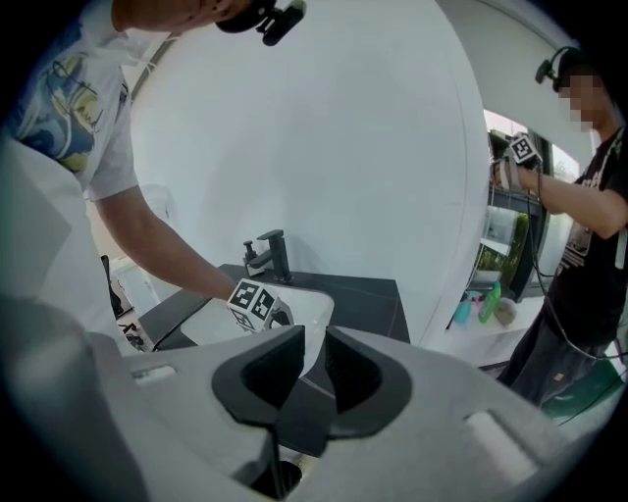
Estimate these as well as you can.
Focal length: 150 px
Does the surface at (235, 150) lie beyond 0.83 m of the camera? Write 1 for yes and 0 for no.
0

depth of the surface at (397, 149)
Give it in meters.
Roughly 0.334 m

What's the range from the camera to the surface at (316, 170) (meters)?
Roughly 0.421 m

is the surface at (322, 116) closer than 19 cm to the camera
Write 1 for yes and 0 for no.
0

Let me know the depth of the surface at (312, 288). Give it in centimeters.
Roughly 46.7 cm

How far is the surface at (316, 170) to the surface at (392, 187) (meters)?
Roughly 0.230 m

